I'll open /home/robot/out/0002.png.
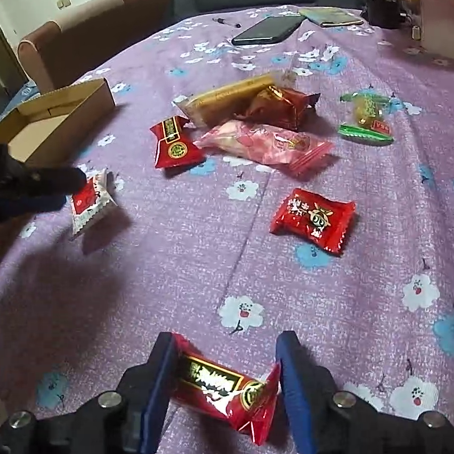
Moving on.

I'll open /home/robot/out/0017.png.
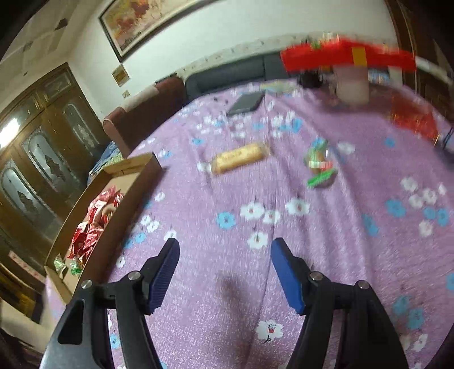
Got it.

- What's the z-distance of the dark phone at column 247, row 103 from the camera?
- around 404 millimetres
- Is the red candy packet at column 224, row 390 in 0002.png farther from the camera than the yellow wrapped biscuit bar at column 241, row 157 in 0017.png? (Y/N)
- N
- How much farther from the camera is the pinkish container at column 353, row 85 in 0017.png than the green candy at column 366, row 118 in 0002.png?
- 44 millimetres
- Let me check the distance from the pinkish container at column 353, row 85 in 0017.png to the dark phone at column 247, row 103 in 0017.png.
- around 271 millimetres
